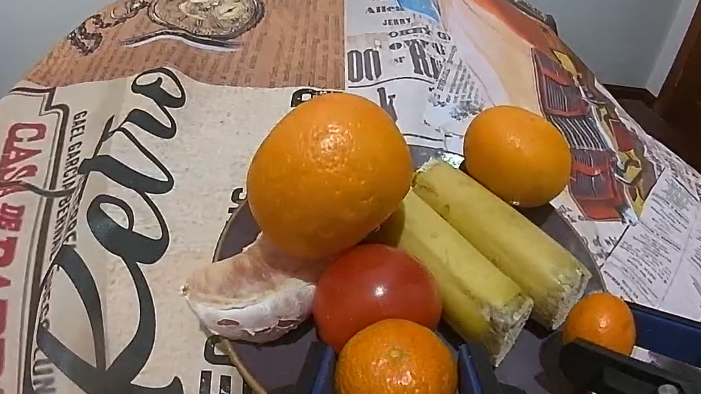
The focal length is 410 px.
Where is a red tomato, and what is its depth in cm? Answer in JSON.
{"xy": [374, 283], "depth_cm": 14.3}
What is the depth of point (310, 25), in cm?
37.3
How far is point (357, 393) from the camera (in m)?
0.105
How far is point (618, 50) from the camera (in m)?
1.576
